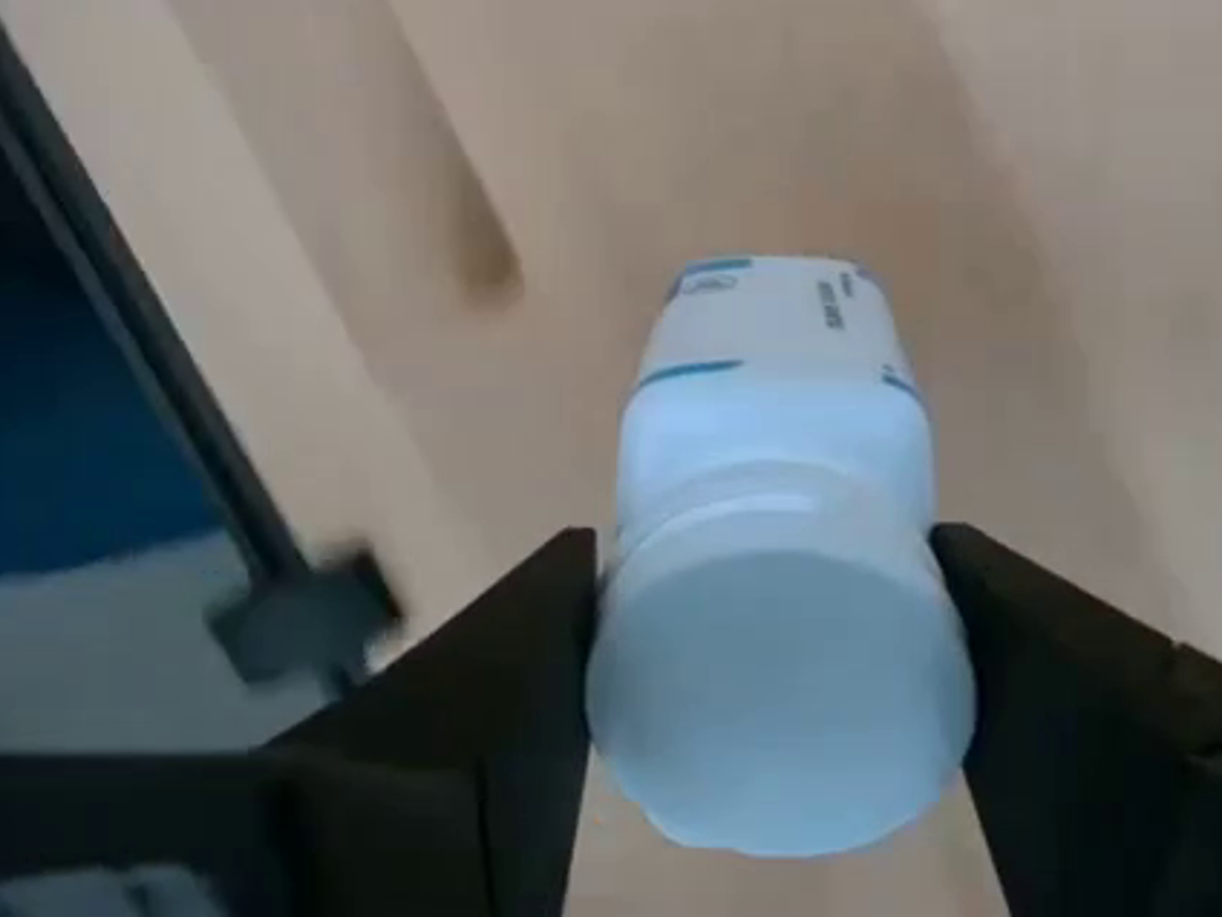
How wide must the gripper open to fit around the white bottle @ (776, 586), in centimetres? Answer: Around 3.0 centimetres, I'd say.
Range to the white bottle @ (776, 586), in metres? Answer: That's 0.085 metres.
